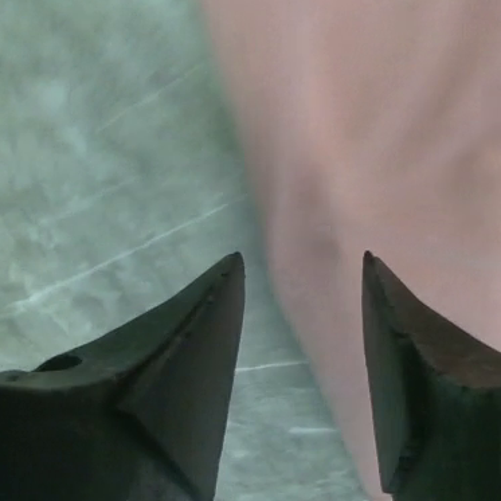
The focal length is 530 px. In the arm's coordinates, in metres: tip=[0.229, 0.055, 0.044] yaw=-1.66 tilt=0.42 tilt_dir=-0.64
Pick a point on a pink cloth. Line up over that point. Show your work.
Pink cloth: at (480, 73)
Spot straight below the gripper: (279, 201)
Gap right in the picture ≈ 0.069 m
Gap up in the picture ≈ 0.040 m
Picture right, in the arm's axes = (cos(yaw), sin(yaw)) = (cos(-1.66), sin(-1.66)) = (-0.089, -0.996)
Picture up, in the arm's axes = (-sin(yaw), cos(yaw)) = (0.996, -0.089)
Move = gap right × picture right + gap up × picture up = 0.069 × (-0.089, -0.996) + 0.040 × (0.996, -0.089) = (0.034, -0.072) m
New position = tip + move = (0.229, 0.055) + (0.034, -0.072) = (0.263, -0.017) m
Distance to move = √(0.034² + (-0.072)²) = 0.080 m
Lined up to begin with (within 0.02 m)? 0.080 ≥ 0.02, so no
